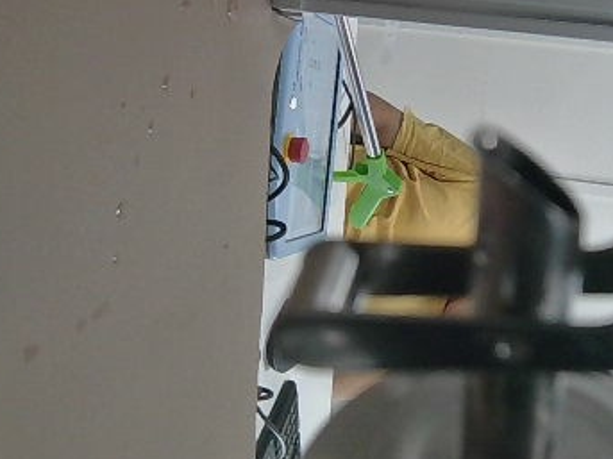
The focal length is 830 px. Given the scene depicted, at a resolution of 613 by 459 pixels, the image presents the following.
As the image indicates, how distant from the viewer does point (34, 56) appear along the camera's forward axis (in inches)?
13.36

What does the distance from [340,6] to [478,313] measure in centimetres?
43.4

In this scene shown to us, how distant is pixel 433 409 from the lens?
0.17m

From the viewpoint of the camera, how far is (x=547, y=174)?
146 millimetres

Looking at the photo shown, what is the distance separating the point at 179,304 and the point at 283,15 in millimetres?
222

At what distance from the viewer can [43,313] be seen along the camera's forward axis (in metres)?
0.37

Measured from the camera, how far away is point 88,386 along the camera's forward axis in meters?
0.42

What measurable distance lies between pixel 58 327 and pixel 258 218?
0.26m

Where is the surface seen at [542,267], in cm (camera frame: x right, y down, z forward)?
(4.2, 0.7, 14.5)

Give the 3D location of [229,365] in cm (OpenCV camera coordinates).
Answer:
(-5.5, 9.8, 61.3)

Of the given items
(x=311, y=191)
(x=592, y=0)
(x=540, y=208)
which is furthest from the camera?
(x=311, y=191)

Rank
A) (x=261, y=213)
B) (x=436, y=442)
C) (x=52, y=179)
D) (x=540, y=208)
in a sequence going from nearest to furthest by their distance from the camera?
(x=540, y=208)
(x=436, y=442)
(x=52, y=179)
(x=261, y=213)

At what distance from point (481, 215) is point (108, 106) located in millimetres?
279

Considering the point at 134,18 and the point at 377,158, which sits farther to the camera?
the point at 377,158

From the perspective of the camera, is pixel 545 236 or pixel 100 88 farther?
pixel 100 88

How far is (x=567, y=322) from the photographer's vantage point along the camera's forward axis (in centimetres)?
15.1

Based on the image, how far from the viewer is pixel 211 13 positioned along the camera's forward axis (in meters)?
0.49

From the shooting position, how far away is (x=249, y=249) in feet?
2.02

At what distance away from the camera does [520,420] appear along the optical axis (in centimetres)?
15.2

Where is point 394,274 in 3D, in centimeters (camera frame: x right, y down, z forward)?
(1.9, 1.0, 18.2)

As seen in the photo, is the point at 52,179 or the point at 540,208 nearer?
the point at 540,208

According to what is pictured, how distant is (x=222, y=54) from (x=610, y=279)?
0.39 metres

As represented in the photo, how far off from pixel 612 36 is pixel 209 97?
25.4cm
